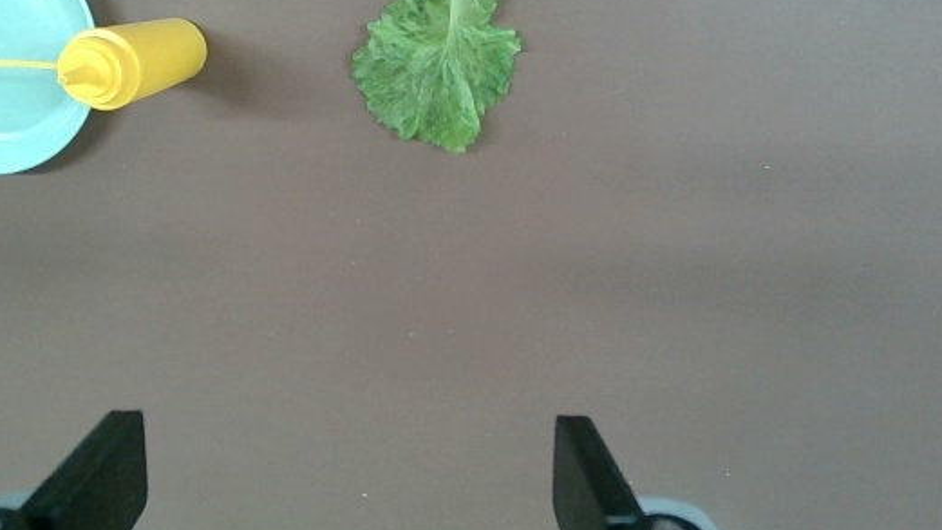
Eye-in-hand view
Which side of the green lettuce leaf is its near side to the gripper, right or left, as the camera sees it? Left.
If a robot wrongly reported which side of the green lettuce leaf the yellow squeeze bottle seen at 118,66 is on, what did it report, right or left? Right.
